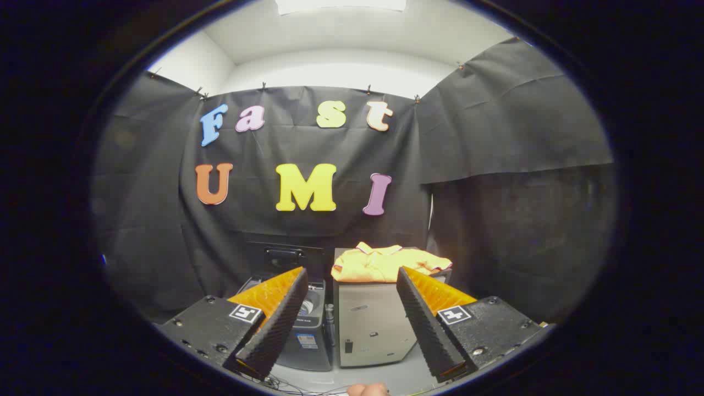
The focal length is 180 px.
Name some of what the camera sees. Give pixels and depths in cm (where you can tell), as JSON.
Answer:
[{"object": "folded yellow shirt", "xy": [385, 262], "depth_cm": 53.5}, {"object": "pale box-shaped cabinet", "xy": [371, 330], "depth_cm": 44.0}, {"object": "dark washing machine", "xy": [305, 330]}]

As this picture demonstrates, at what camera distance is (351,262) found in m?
0.512

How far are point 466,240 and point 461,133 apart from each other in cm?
62.1

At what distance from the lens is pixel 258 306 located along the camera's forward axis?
0.074 m

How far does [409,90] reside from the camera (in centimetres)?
112.2

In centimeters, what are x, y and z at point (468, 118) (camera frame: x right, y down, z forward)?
(55.0, -46.1, 64.7)

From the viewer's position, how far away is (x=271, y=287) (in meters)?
0.101

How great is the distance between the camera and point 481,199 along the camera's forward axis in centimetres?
67.4

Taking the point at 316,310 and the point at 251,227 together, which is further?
the point at 251,227

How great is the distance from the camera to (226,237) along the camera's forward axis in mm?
933

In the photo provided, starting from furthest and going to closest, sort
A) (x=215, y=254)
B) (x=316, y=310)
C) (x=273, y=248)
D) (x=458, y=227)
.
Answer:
(x=215, y=254)
(x=458, y=227)
(x=273, y=248)
(x=316, y=310)

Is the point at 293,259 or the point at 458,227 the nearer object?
the point at 293,259

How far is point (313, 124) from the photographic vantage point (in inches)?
39.53

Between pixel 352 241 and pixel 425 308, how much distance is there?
1.036 m

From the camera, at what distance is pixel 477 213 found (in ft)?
2.294

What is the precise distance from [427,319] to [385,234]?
3.523ft

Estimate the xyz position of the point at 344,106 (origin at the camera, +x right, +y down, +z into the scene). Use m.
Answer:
(-0.088, -0.728, 1.037)

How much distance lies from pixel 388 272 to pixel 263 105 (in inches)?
51.68
